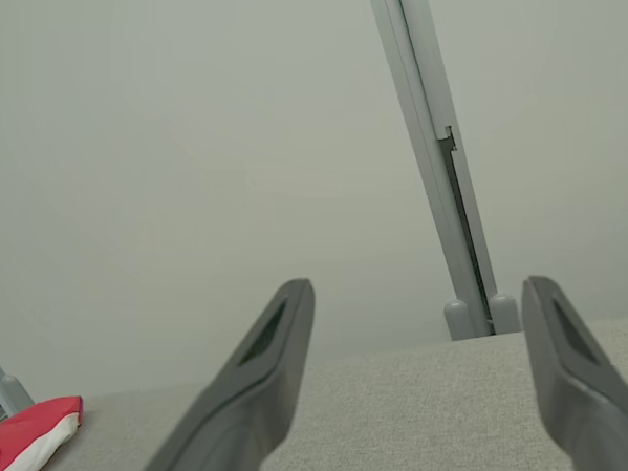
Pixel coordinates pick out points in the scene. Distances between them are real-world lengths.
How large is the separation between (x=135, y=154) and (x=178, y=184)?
0.253 feet

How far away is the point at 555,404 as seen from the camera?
8.0cm

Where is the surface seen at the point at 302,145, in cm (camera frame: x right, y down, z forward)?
(-1.4, -12.7, 74.4)

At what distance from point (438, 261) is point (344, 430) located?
16.15 inches

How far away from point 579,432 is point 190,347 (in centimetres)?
93.4

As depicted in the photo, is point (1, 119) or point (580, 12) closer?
point (580, 12)

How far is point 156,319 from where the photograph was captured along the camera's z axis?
957mm

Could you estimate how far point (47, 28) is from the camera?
32.08 inches

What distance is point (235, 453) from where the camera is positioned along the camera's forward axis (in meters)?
0.074

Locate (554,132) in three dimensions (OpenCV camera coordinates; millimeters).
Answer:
(301, -131, 612)

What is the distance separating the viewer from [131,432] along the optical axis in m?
0.490

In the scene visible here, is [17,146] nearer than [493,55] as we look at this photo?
No

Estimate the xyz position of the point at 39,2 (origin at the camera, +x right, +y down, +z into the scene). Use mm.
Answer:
(-381, -328, 805)

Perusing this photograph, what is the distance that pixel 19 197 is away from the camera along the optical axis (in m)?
0.956

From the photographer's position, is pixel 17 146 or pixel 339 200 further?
pixel 17 146

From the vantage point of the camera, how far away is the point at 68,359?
1.070 m

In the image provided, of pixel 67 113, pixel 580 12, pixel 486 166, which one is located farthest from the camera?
pixel 67 113

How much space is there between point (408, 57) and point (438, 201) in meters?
0.195

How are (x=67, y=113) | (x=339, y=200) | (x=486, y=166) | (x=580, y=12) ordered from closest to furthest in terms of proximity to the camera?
(x=580, y=12), (x=486, y=166), (x=339, y=200), (x=67, y=113)

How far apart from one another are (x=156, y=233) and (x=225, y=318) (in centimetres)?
17.6

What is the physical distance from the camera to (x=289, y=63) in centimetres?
70.9

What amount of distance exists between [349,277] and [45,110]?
1.732 ft

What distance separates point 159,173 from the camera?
0.843 meters
